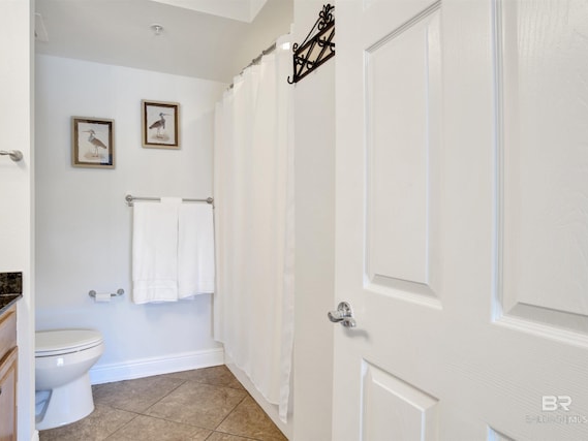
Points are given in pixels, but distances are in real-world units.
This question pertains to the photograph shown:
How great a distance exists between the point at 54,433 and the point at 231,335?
3.65 feet

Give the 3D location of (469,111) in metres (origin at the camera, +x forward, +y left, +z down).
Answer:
(0.60, -0.29, -0.18)

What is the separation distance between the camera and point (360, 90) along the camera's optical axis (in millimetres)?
871

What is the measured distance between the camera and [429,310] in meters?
0.68

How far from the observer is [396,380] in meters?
0.77

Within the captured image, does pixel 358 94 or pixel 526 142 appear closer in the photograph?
pixel 526 142

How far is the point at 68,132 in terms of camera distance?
2371 millimetres

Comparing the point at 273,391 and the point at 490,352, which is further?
the point at 273,391

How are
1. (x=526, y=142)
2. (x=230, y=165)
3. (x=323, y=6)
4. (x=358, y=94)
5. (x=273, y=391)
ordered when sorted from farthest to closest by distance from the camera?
(x=230, y=165) > (x=273, y=391) > (x=323, y=6) > (x=358, y=94) > (x=526, y=142)

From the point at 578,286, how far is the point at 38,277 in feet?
9.26

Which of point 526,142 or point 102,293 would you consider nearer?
point 526,142

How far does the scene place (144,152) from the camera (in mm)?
2592

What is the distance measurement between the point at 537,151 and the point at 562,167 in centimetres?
4

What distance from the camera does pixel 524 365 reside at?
1.73 feet

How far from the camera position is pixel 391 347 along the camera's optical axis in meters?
0.78

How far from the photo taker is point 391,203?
2.55 ft

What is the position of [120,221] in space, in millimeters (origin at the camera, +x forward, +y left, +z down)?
(2521, 1281, 7)

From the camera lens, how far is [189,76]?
8.90 feet

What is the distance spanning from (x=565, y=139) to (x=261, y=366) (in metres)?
1.82

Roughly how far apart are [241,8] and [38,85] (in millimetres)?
1490

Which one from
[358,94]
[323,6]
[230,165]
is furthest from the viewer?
[230,165]

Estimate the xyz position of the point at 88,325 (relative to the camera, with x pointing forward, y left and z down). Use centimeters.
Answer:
(244, 147, 75)

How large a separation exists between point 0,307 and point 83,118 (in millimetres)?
1590
